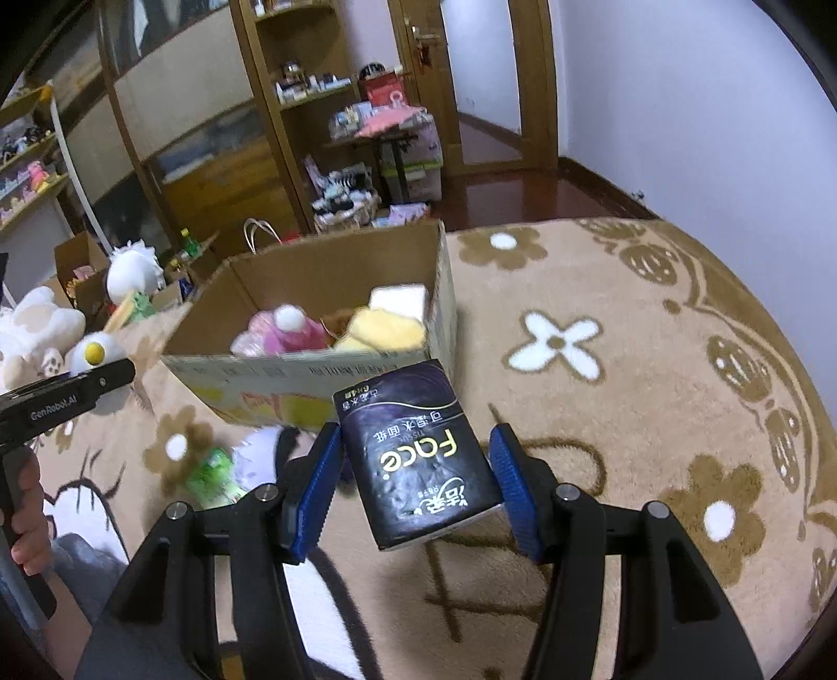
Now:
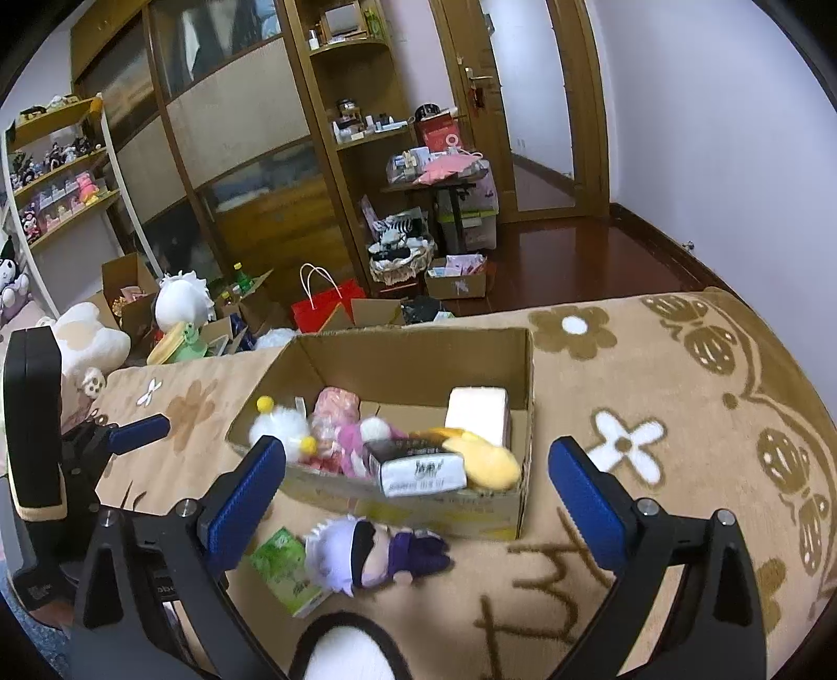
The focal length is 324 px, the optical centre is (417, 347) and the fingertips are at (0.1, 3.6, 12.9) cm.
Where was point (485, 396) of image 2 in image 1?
[404, 291]
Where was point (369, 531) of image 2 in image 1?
[293, 433]
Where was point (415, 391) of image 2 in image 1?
[340, 299]
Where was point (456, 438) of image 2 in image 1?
[365, 312]
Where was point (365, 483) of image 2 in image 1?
[278, 364]
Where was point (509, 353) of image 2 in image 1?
[422, 244]
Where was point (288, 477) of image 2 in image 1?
[215, 382]
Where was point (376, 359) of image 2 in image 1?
[302, 272]
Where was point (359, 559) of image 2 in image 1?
[281, 458]
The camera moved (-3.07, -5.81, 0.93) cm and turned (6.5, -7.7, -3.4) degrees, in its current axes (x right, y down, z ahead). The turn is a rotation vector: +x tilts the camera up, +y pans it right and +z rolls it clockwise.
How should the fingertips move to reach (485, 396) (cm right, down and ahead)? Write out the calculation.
In image 1: (404, 291)
Lens distortion: small
Corrected for the turn = (404, 291) rotated by (-6.5, 7.7, 3.4) degrees = (450, 329)
Disparity in y = 329 - 396 = -67 px
Pixels from centre = 329 - 347 = -18 px
Depth = (focal length × move down - pixels from centre × move ahead) / disparity = (324 × (-5.81) - (-18) × 0.93) / (-67) = (-1882.44 - (-16.74)) / (-67) = -1865.7 / (-67) = 27.8 cm
Right of the camera ≈ 6.0 cm
Down from the camera ≈ 4.3 cm
From the fingertips = (right, down, depth) - fingertips = (6.0, 4.3, 27.8) - (0.1, 3.6, 12.9) = (5.9, 0.7, 14.9) cm
Would closing now pinch that exact spot? no
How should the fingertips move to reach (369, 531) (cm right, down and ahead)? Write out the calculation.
In image 1: (293, 433)
Lens distortion: too large to triangulate
Depth ≈ 22.4 cm
Right of the camera ≈ -3.8 cm
Down from the camera ≈ 14.6 cm
From the fingertips = (right, down, depth) - fingertips = (-3.8, 14.6, 22.4) - (0.1, 3.6, 12.9) = (-3.9, 11.0, 9.5) cm
Would closing now pinch that exact spot? no
